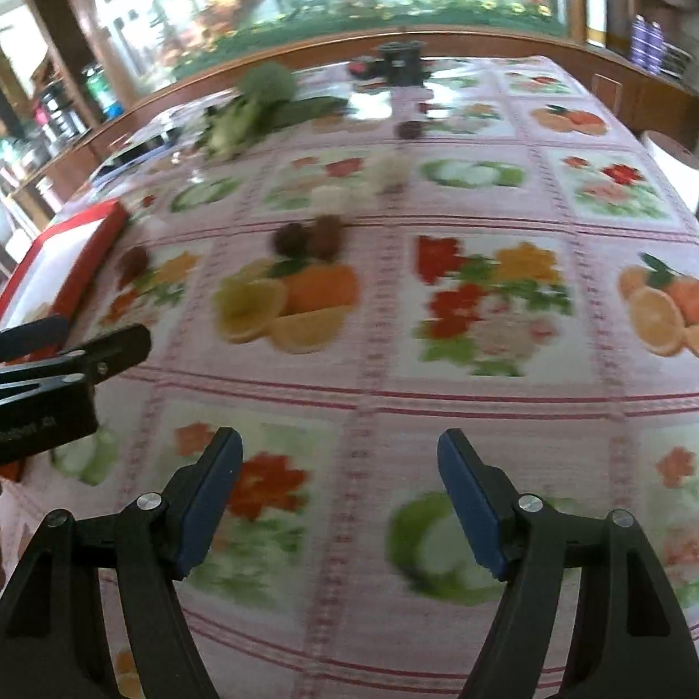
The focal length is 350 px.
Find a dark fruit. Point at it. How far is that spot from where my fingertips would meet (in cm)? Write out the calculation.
Where the fingertips would meet: at (338, 438), depth ~ 12.9 cm
Dark fruit: at (289, 240), depth ~ 20.9 cm
Ahead = object depth - fingertip depth = 20.9 - 12.9 = 8.0 cm
Right of the fingertips ~ -3.0 cm
Down from the fingertips ~ -10.0 cm
Straight-line distance = sqrt(ahead**2 + right**2 + down**2) = sqrt(8.0**2 + (-3.0)**2 + (-10.0)**2) = 13.2 cm
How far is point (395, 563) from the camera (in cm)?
11.6
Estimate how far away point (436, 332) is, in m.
0.167
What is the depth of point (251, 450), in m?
0.156
